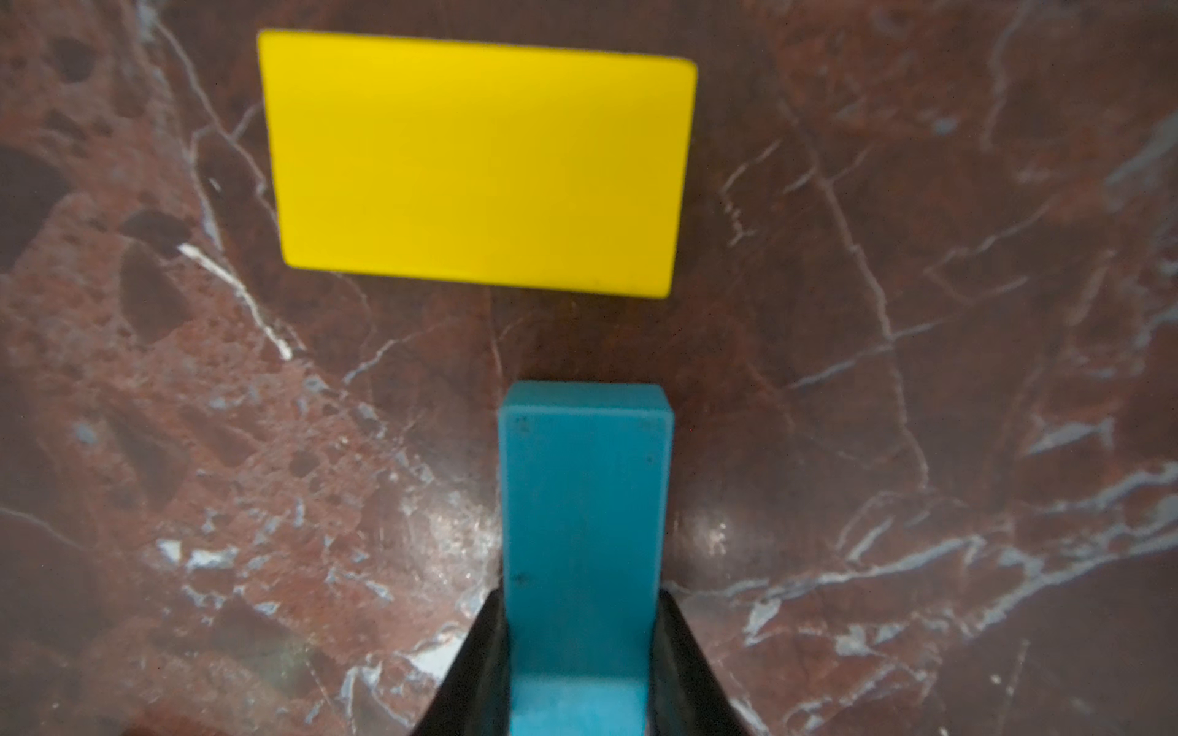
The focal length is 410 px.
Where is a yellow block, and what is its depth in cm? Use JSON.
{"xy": [468, 162], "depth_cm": 5.9}
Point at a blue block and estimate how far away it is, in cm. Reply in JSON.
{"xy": [583, 435], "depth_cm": 6.9}
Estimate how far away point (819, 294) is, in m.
0.077
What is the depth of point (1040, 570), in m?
0.091
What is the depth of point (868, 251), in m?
0.075
